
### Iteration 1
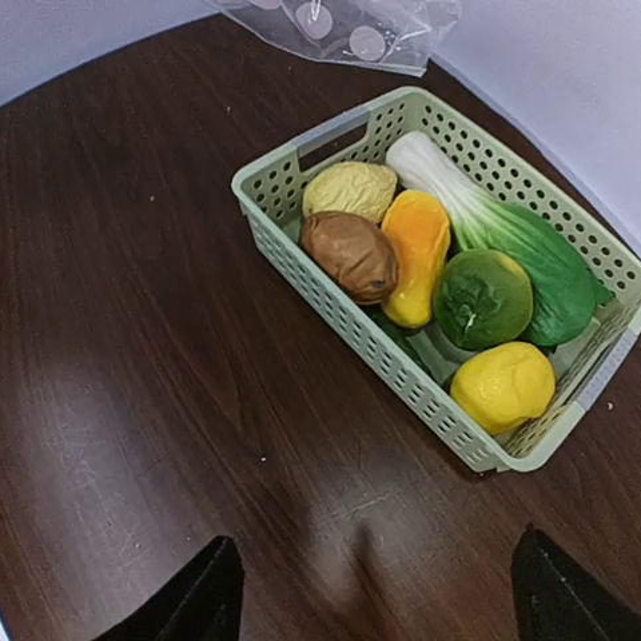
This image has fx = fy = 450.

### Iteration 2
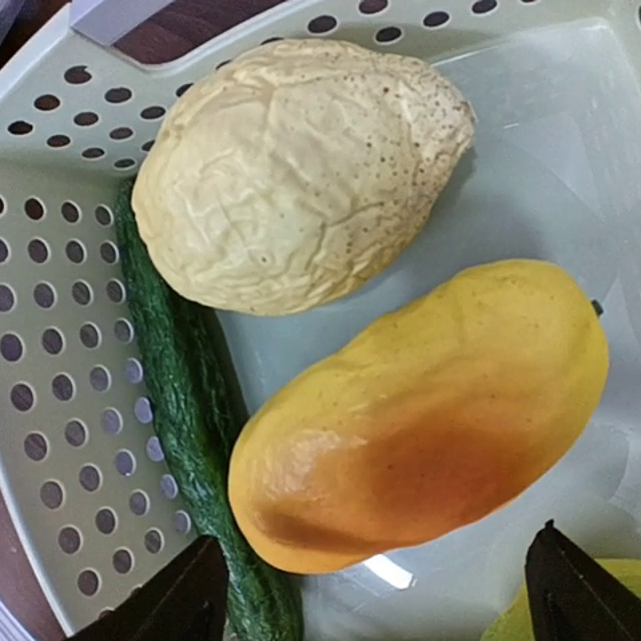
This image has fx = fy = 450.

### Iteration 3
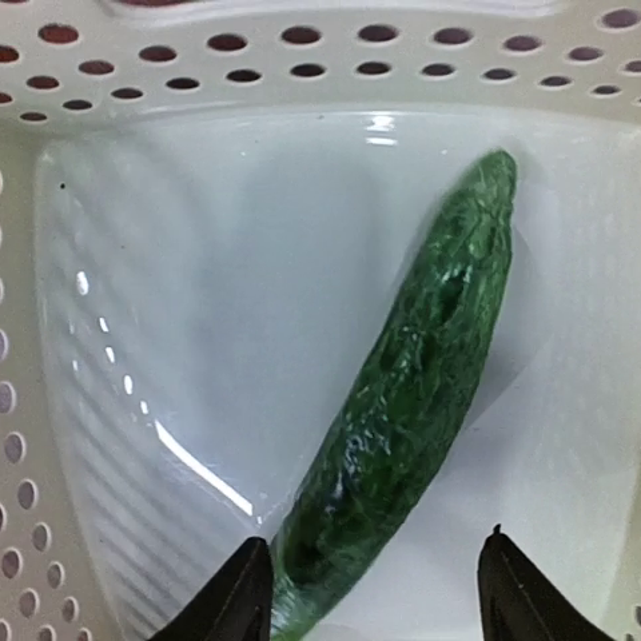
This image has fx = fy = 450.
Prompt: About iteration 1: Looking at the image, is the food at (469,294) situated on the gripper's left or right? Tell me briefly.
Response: That's right.

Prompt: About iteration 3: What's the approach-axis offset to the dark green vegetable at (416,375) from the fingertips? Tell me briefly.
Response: Around 1.0 inches forward.

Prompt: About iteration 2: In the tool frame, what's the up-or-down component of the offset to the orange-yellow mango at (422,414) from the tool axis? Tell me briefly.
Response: Shift 1.4 inches up to line up.

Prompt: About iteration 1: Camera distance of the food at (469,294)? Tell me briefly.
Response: It's about 11.9 inches away.

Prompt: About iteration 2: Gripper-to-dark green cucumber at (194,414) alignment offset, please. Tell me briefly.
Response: 2.2 inches to the left and 0.2 inches up.

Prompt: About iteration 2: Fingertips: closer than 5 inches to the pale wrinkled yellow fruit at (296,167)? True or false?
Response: True

